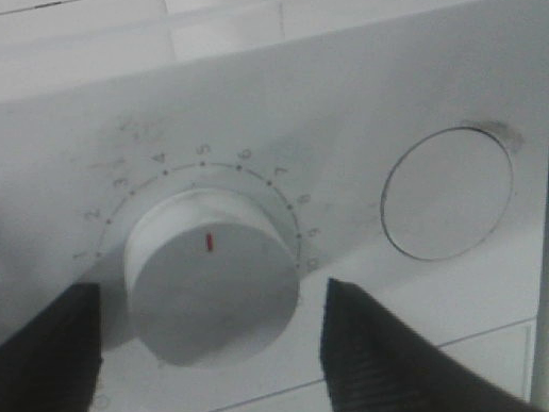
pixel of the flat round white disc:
(448, 195)
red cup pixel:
No red cup in this image.
